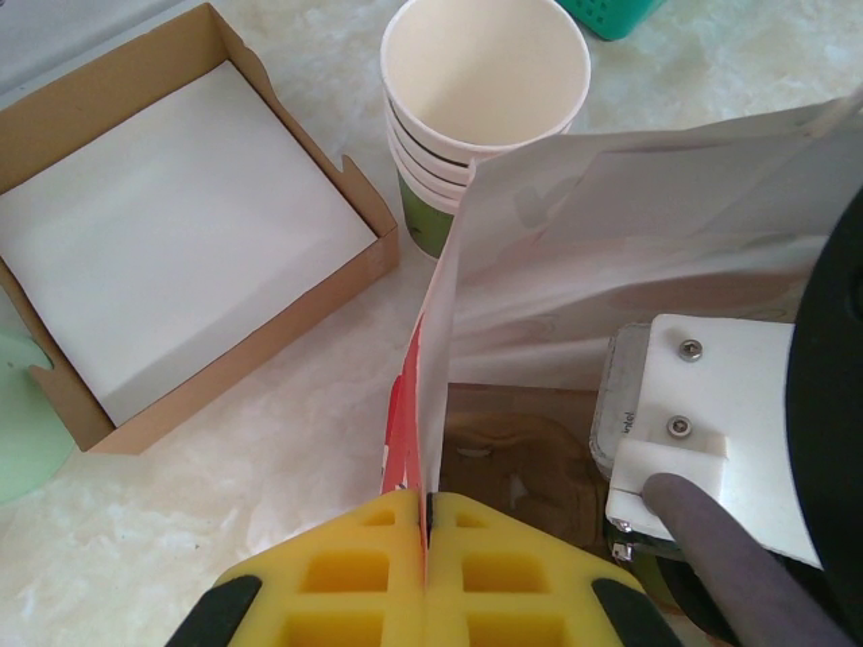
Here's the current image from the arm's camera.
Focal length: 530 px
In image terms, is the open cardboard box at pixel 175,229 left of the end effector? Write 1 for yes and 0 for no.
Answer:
1
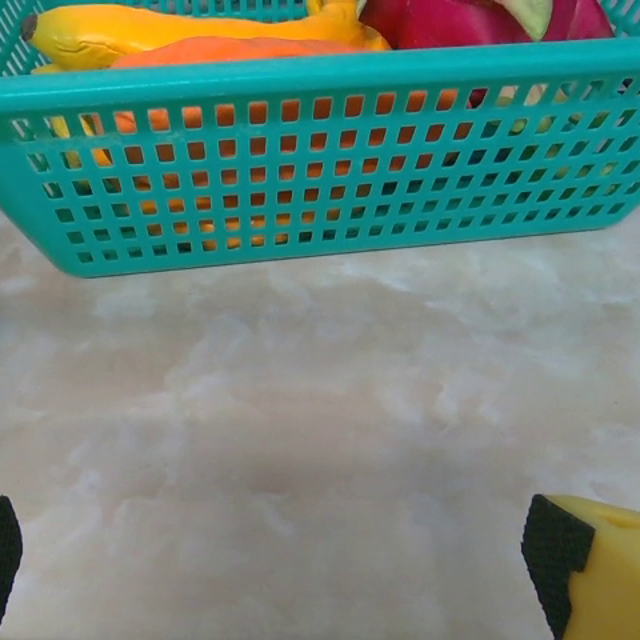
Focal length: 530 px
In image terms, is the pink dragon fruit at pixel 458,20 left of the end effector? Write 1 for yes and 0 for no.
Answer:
0
